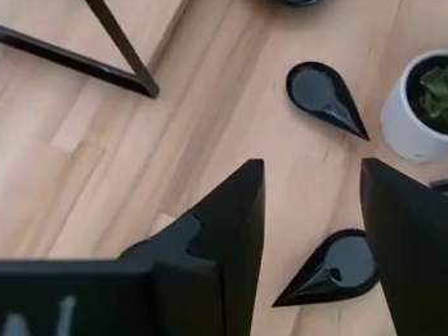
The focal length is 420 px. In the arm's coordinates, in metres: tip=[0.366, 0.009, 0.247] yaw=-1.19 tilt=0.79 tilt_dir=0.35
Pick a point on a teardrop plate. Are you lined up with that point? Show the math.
Teardrop plate: pixel (329, 264)
Going straight down, the gripper lands at: (284, 265)
Error right in the picture ≈ 0.035 m
Error up in the picture ≈ 0.000 m
Picture right, in the arm's axes = (cos(yaw), sin(yaw)) = (cos(-1.19), sin(-1.19)) = (0.372, -0.928)
Picture up, in the arm's axes = (-sin(yaw), cos(yaw)) = (0.928, 0.372)
Move = error right × picture right + error up × picture up = 0.035 × (0.372, -0.928) + 0.000 × (0.928, 0.372) = (0.013, -0.032) m
New position = tip + move = (0.366, 0.009) + (0.013, -0.032) = (0.379, -0.023) m
Length of the move = √(0.013² + (-0.032)²) = 0.035 m
Lined up (within 0.02 m)? 0.035 ≥ 0.02, so no
